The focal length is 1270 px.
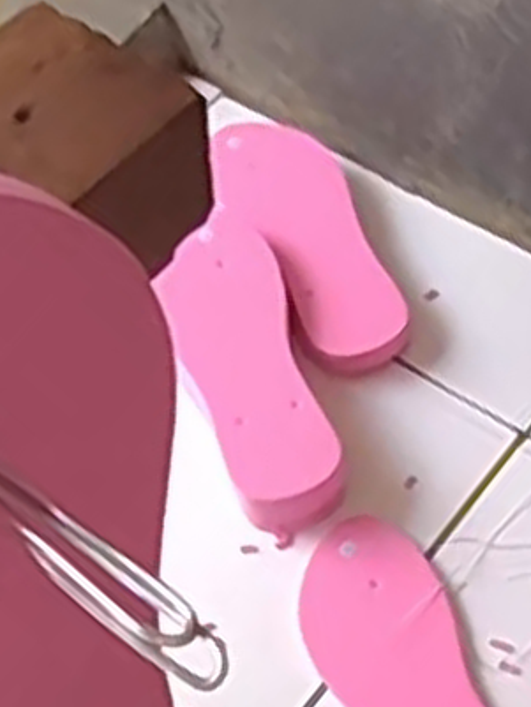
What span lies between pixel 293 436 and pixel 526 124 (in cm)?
26.9

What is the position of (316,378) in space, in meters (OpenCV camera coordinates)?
(0.037, 0.018, 0.902)

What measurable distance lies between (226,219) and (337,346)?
129 millimetres

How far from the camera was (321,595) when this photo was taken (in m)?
0.81

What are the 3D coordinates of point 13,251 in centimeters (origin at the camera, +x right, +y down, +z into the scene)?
(-4.4, -1.8, 22.4)

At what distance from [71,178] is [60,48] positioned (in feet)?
0.13

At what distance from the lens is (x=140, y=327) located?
0.868 feet

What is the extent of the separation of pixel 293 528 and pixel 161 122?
1.917 feet

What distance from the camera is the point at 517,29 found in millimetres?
822

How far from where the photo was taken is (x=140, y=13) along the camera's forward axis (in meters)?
1.08

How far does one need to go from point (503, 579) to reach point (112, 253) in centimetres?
61.6

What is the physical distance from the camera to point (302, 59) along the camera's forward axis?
99.4cm

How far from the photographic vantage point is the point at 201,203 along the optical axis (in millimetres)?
309

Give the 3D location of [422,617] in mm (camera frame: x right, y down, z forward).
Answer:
(100, 168, 795)

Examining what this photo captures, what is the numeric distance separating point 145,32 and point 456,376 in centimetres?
40.6

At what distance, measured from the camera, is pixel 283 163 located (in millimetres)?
988

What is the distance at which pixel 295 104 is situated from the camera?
40.84 inches

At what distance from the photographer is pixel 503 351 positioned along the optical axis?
0.91 metres
